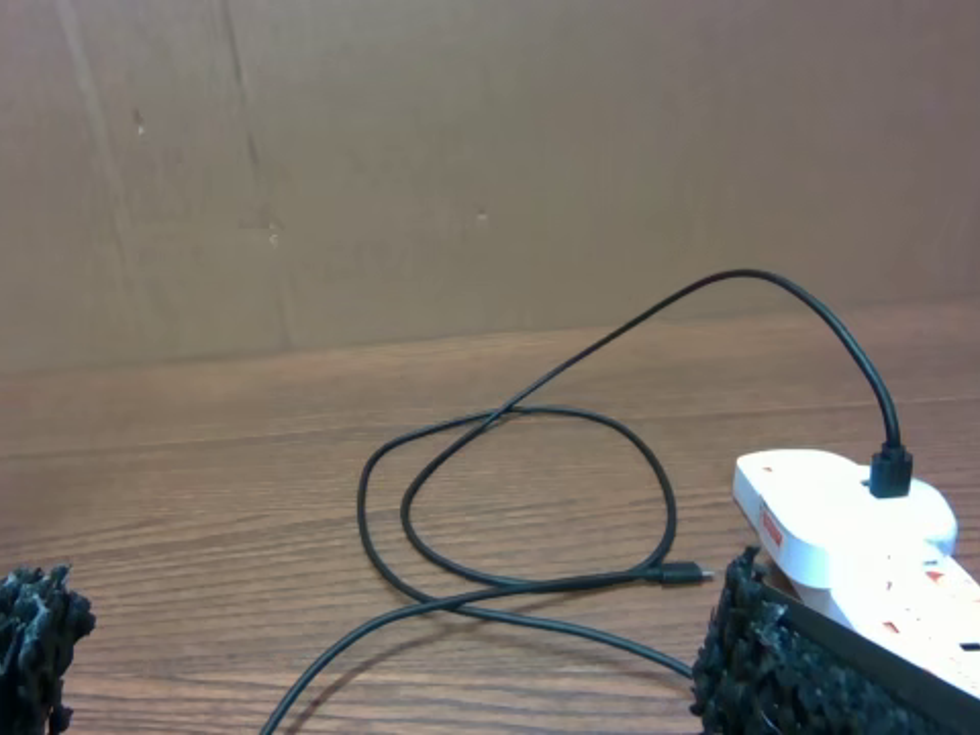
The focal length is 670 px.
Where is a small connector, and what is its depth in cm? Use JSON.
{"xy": [893, 460], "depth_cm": 27.3}
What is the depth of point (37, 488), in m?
0.485
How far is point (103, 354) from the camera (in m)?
0.678
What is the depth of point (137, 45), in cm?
55.6
